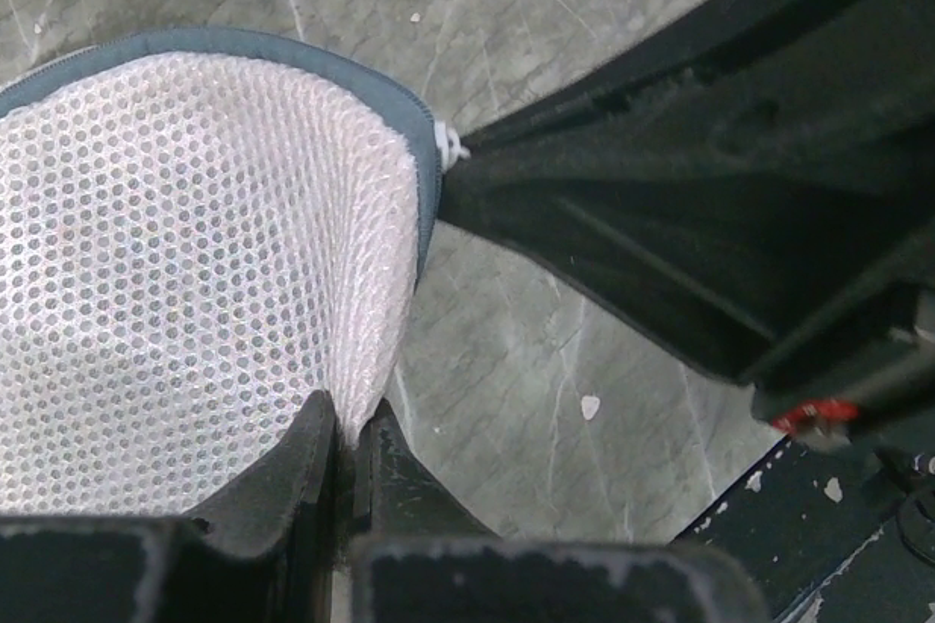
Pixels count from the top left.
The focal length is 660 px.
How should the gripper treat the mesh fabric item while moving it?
It should hold the gathered fabric firmly and move it slowly so that the mesh does not snag or tear.
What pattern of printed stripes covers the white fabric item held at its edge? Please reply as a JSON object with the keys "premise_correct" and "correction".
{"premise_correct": false, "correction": "The white fabric has no printed stripes; it is a mesh with many small holes."}
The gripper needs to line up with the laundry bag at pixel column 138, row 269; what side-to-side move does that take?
The off-center distance of the laundry bag at pixel column 138, row 269 from the gripper centerline is 5.4 cm left.
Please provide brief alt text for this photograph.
Robot grippers holding a white mesh item with grey trim
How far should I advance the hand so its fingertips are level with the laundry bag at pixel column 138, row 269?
The axial distance from the jaws to the laundry bag at pixel column 138, row 269 is 3.1 cm.
